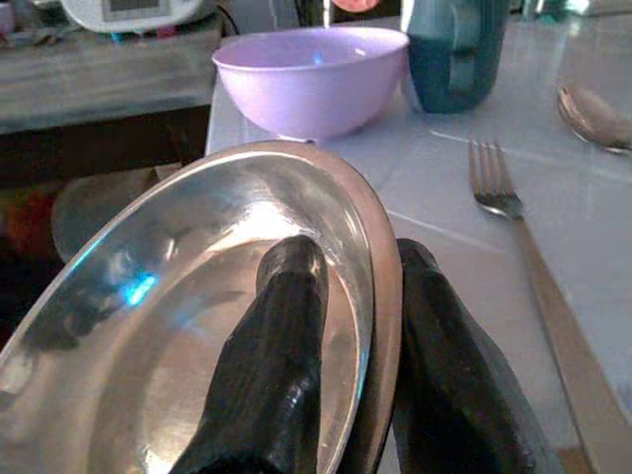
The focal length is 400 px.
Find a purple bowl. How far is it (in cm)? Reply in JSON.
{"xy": [310, 83], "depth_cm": 23.2}
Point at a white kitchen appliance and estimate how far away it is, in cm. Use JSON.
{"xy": [106, 17], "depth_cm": 71.2}
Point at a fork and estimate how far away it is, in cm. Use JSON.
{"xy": [595, 407], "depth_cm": 11.6}
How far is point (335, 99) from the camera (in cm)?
24.2
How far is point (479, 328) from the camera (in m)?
0.067
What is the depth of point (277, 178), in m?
0.135
